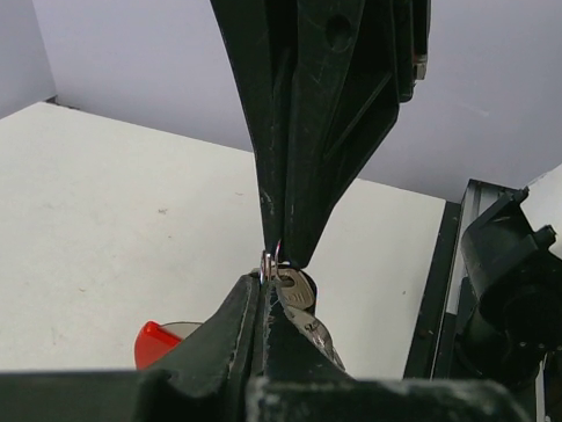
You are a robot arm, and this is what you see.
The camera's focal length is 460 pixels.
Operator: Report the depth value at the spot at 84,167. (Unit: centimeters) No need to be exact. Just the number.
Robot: 63
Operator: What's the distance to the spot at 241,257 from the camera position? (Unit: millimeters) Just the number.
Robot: 492
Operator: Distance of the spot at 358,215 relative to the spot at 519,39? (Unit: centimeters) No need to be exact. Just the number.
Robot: 27
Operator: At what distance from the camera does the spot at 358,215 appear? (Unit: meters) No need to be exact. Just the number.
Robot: 0.57
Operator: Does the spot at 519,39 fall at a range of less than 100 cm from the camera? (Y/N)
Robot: Y.
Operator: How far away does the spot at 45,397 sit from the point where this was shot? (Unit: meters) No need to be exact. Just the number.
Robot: 0.03
